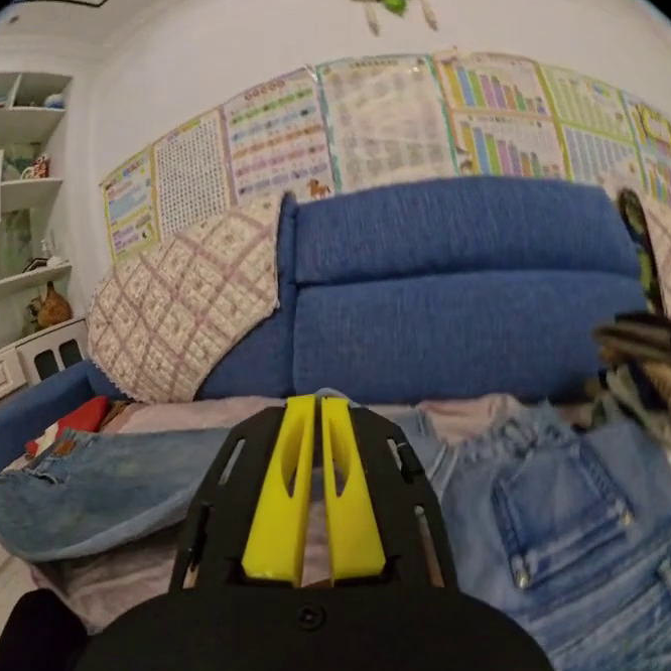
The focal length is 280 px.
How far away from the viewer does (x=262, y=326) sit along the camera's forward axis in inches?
30.60

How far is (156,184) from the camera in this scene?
1266 millimetres

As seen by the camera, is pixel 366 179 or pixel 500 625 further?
pixel 366 179

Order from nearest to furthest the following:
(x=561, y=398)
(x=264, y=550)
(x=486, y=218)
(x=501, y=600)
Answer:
(x=264, y=550) → (x=501, y=600) → (x=561, y=398) → (x=486, y=218)

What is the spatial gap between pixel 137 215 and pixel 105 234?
318 mm

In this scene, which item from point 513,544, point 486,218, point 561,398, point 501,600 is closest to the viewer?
point 501,600

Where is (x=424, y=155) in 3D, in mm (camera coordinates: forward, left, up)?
(981, -331, 706)

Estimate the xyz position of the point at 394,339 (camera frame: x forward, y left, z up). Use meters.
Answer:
(0.647, -0.134, -0.005)

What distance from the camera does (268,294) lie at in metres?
0.782

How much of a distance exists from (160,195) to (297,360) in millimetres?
1267

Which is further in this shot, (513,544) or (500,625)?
(513,544)

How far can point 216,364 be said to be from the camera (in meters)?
0.787

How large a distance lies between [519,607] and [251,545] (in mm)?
277

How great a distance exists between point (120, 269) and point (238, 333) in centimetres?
78.2

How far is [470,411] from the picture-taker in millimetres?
586

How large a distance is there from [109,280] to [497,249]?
4.726 ft

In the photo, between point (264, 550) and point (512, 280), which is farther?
point (512, 280)

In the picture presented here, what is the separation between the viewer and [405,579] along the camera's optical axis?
1.81 inches

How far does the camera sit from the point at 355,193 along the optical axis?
79.0 centimetres

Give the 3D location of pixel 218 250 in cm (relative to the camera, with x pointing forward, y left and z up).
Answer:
(81.2, 34.5, 26.7)

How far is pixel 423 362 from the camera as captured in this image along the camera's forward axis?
2.048 feet

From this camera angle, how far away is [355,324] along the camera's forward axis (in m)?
0.679

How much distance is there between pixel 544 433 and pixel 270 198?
92.2 cm
